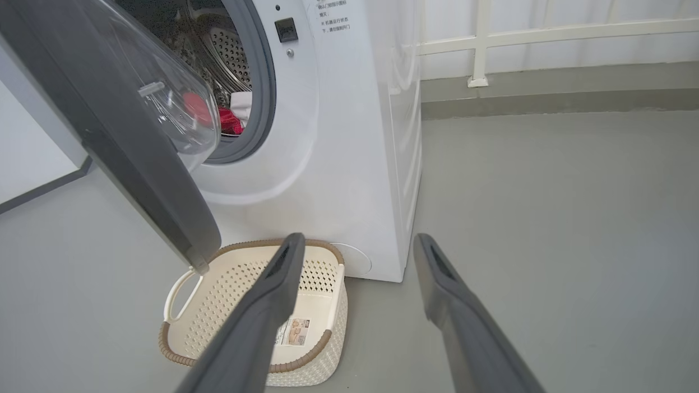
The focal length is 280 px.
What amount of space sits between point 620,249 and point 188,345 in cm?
78.7

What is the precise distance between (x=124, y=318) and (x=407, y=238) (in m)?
0.673

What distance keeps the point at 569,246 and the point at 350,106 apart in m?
0.522

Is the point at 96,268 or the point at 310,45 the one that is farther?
the point at 96,268

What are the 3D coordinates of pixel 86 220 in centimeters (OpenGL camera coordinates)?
(-98.3, -8.8, -99.2)

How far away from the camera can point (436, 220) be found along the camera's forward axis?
657mm

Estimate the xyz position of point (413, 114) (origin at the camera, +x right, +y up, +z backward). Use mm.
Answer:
(130, 167, -559)

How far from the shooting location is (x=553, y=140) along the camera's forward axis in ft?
2.594

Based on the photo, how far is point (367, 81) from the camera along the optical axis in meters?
0.287

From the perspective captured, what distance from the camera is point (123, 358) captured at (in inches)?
21.30

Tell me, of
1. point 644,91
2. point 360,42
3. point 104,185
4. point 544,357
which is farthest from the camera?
point 104,185

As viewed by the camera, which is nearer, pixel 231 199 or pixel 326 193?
pixel 326 193

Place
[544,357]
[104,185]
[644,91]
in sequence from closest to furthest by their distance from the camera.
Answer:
[544,357] → [644,91] → [104,185]

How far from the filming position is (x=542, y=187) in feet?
2.171

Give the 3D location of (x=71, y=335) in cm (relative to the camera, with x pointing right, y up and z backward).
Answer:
(-65.3, -32.6, -61.1)

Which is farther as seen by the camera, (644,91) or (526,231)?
(644,91)

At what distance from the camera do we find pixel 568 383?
369 millimetres

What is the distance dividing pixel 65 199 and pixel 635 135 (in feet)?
6.842

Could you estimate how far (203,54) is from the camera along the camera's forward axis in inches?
25.15

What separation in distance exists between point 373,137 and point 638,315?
505 millimetres

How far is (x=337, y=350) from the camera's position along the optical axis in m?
0.400

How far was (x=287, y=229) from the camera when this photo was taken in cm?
50.7

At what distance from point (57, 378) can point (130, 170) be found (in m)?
0.728
